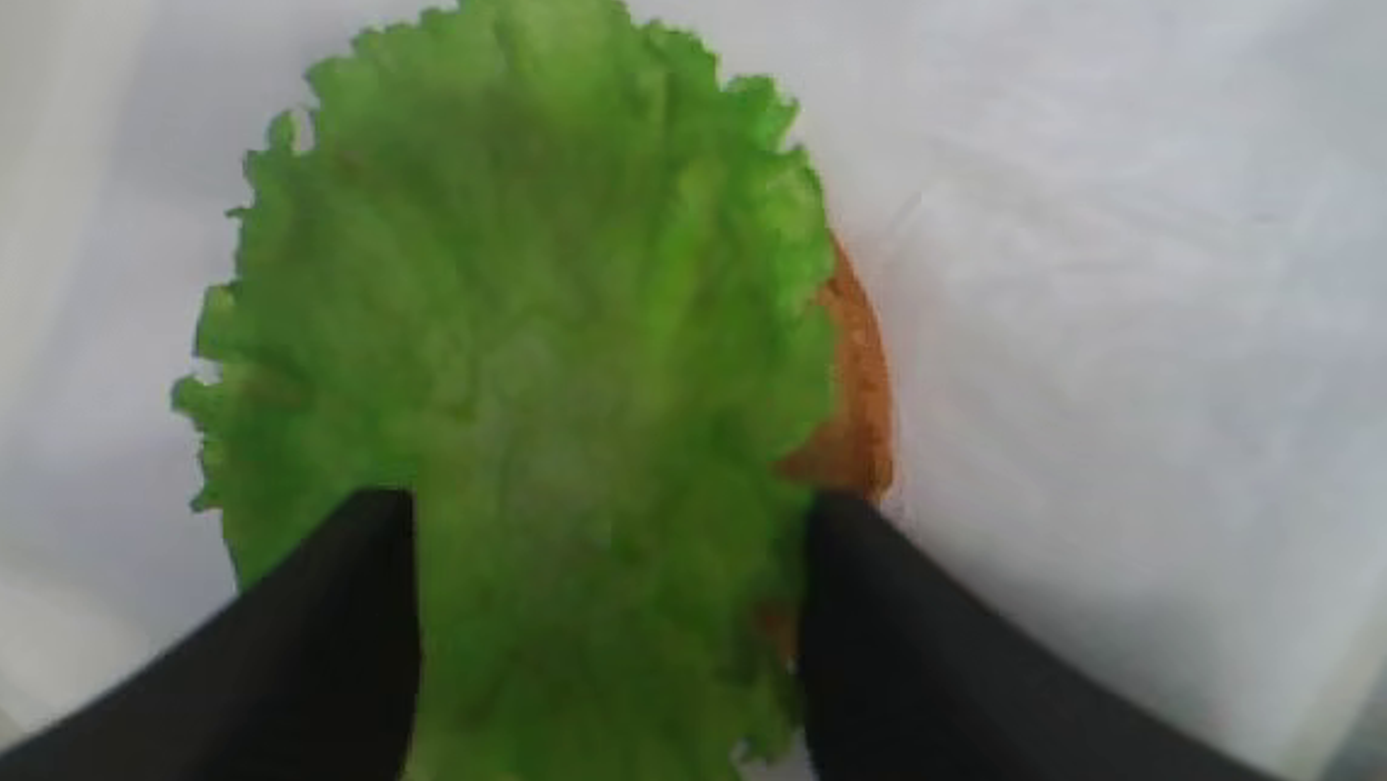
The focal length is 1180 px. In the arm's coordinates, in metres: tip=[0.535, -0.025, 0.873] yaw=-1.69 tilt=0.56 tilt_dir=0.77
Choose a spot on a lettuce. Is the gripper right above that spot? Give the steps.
Lettuce: at (524, 418)
Going straight down, the gripper lands at: (705, 505)
Gap right in the picture: about -0.025 m
Gap up in the picture: about 0.009 m
Picture right, in the arm's axes = (cos(yaw), sin(yaw)) = (cos(-1.69), sin(-1.69)) = (-0.119, -0.993)
Picture up, in the arm's axes = (-sin(yaw), cos(yaw)) = (0.993, -0.119)
Move = gap right * picture right + gap up * picture up = -0.025 * (-0.119, -0.993) + 0.009 * (0.993, -0.119) = (0.012, 0.024) m
Goal = tip + move = (0.535, -0.025) + (0.012, 0.024) = (0.547, -0.001) m
Distance to move = sqrt(0.012^2 + 0.024^2) = 0.027 m
Lined up (within 0.02 m)? 0.027 >= 0.02, so no
